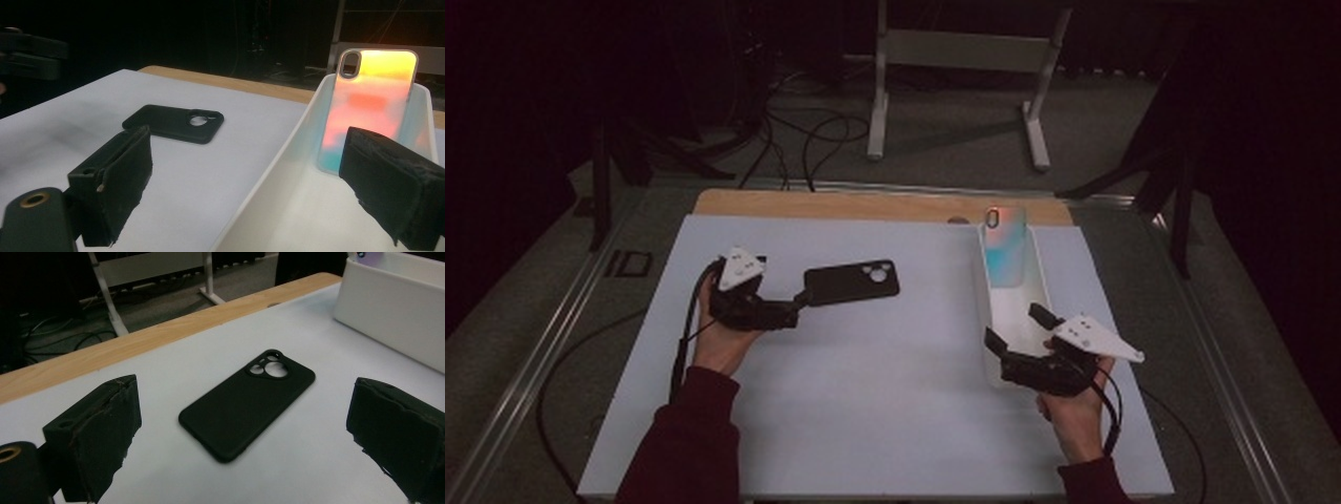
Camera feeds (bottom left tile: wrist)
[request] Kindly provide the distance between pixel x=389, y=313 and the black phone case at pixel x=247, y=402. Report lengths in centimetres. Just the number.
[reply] 23.9
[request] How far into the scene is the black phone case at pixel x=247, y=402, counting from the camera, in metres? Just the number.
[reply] 0.249
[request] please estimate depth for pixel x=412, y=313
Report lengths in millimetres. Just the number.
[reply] 285
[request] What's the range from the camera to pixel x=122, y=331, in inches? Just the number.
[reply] 58.4
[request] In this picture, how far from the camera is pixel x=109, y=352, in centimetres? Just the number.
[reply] 35.9
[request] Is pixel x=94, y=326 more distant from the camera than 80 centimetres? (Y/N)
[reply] Y
